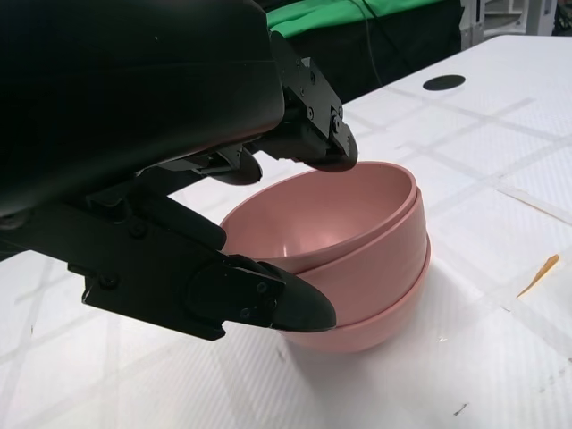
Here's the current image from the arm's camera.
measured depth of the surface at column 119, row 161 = 0.06 m
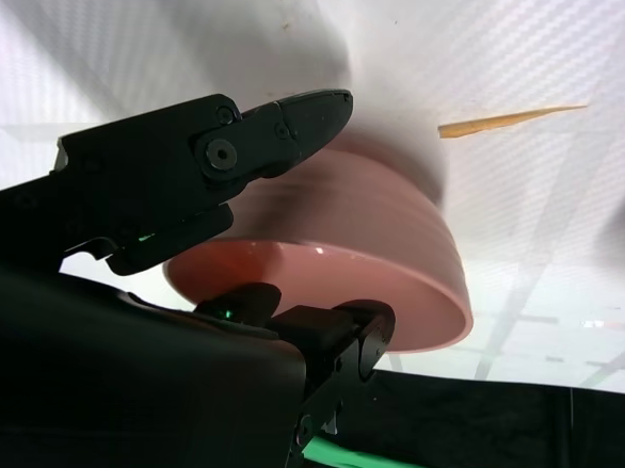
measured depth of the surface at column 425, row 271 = 0.13 m
